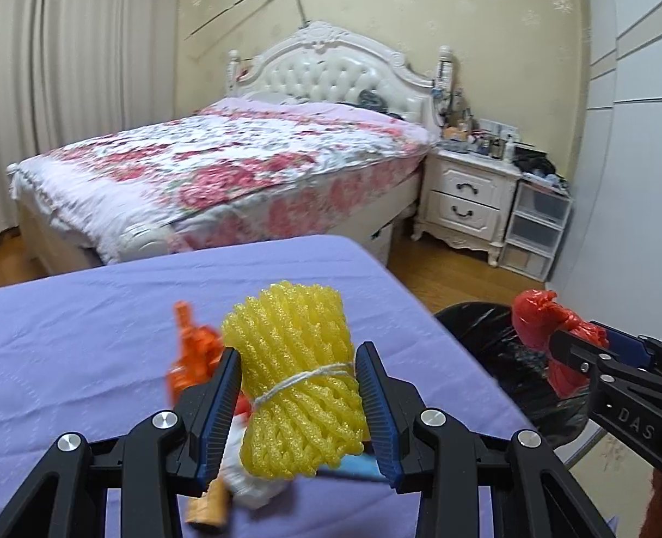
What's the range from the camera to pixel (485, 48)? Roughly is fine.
Around 159cm.
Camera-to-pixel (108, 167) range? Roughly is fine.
Around 80cm.
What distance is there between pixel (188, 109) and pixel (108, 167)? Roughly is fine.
Around 258cm.
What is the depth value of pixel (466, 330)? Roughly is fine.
Around 49cm.
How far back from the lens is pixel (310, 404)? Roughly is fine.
Around 10cm.
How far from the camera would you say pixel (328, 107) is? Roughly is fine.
Around 183cm.
